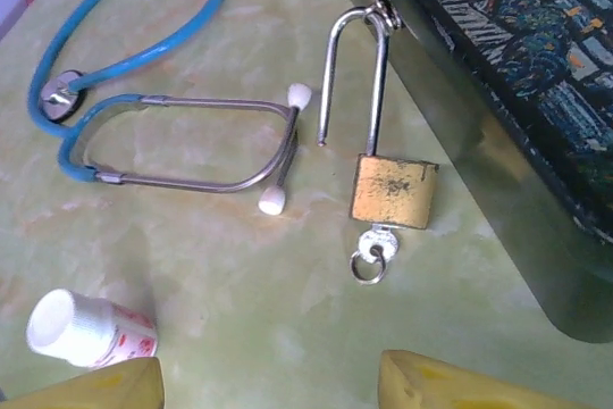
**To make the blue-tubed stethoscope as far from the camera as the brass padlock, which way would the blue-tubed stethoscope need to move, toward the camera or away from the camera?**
toward the camera

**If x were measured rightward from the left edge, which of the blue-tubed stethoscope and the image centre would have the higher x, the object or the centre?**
the centre

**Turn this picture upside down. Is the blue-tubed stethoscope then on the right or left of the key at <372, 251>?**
right

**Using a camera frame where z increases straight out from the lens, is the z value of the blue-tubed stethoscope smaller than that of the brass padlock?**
no

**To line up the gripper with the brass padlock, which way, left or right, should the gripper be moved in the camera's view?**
right

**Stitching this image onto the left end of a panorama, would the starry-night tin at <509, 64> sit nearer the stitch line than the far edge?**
yes

